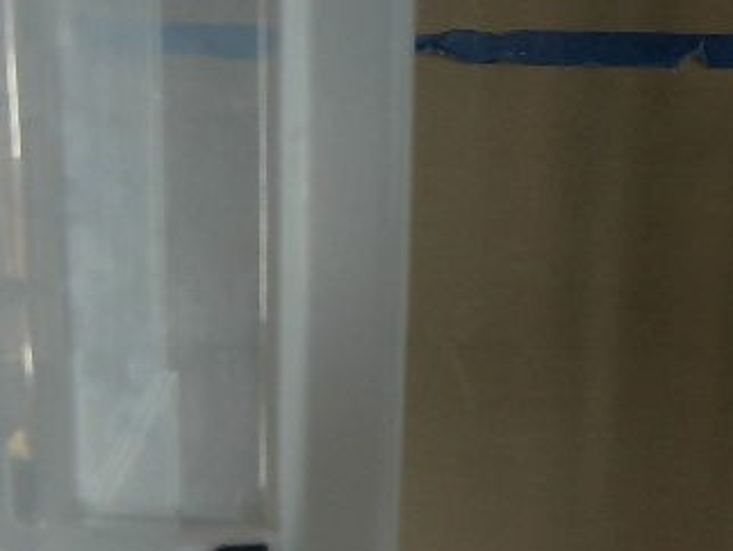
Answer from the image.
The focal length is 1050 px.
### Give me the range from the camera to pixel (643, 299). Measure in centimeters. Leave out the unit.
31.4

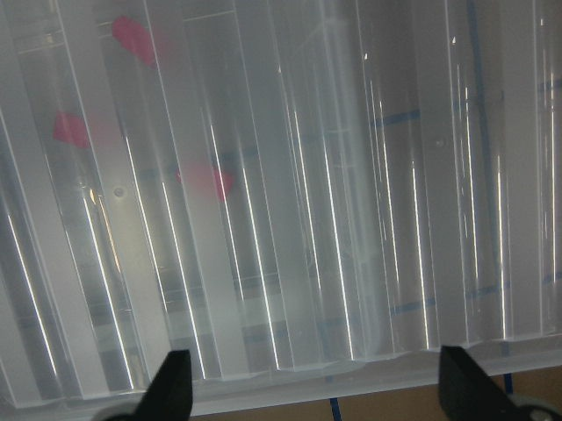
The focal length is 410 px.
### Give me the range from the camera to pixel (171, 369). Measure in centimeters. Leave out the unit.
12.9

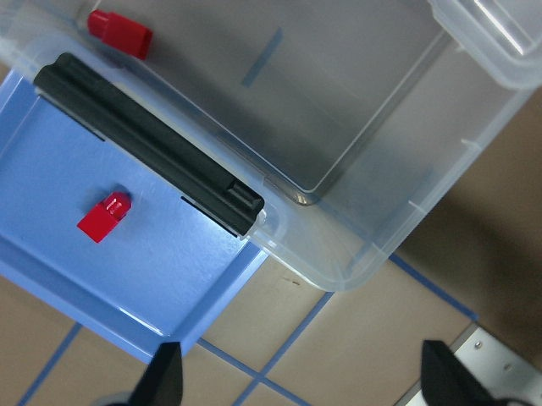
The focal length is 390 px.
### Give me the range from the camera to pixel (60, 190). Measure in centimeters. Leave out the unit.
45.3

